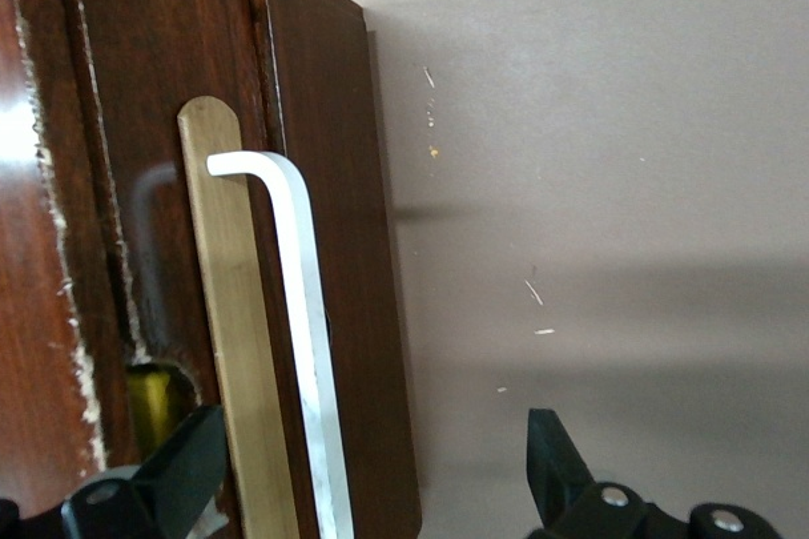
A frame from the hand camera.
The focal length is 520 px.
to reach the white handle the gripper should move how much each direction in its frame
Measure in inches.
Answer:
1.4 in left; 3.1 in up; 0.5 in forward
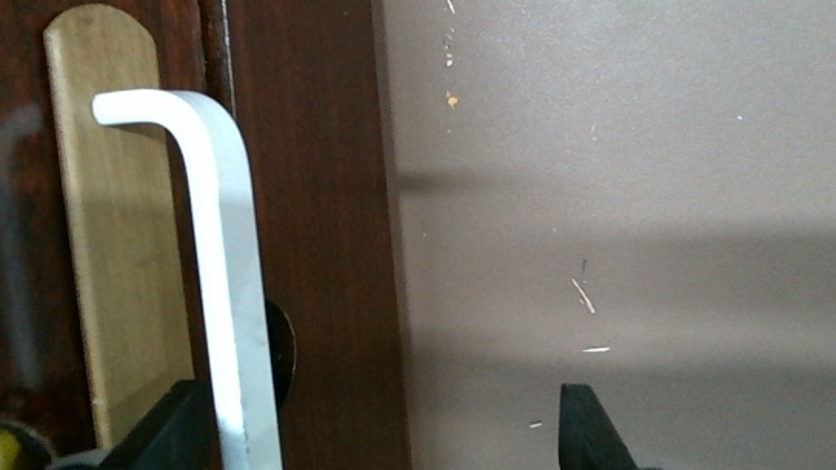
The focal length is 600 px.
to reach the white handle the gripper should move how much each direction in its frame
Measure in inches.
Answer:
1.5 in left; 3.0 in up; 1.2 in back
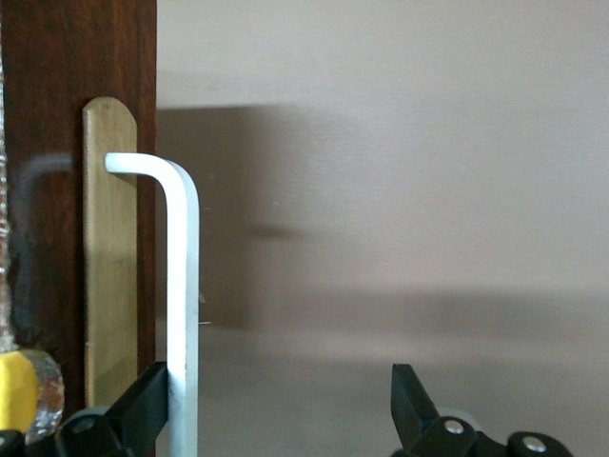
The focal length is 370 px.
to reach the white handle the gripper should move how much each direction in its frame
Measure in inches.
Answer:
1.4 in left; 3.3 in up; 1.0 in back
